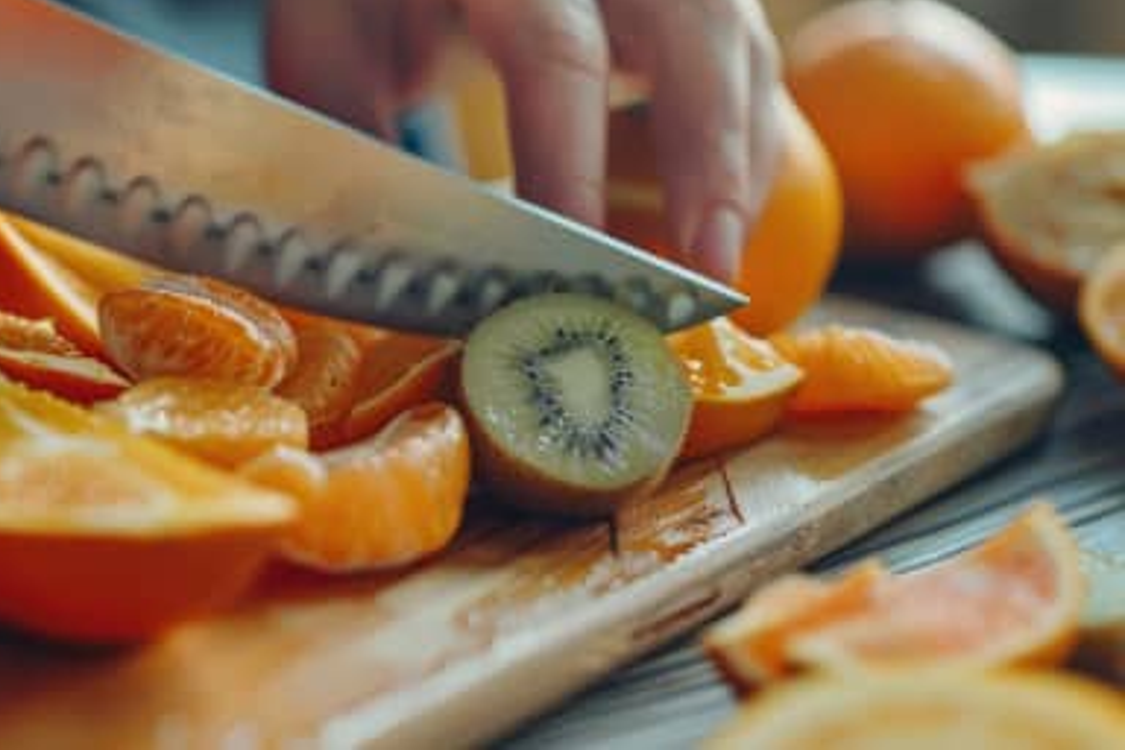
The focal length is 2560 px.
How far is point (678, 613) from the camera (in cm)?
50.2
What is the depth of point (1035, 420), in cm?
60.4
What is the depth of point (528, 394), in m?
0.53
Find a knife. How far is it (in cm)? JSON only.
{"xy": [209, 168], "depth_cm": 55.6}
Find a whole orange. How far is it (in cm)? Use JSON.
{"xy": [906, 115], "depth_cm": 70.0}
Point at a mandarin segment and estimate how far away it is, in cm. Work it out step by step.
Pixel: (376, 493)
Opposite edges: (279, 546), (470, 458)
Span in the image = √((470 - 279)² + (546 - 458)²) = 210 px
Actual span ≈ 4.0 cm
Distance from the camera = focal length × actual span / span in the image = 2560 × 4.0 / 210 = 48.8 cm
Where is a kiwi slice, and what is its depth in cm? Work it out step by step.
Pixel: (572, 402)
Opposite edges: (467, 341), (672, 461)
Span in the image = √((672 - 467)² + (461 - 341)²) = 238 px
Actual span ≈ 4.9 cm
Distance from the camera = focal length × actual span / span in the image = 2560 × 4.9 / 238 = 52.7 cm
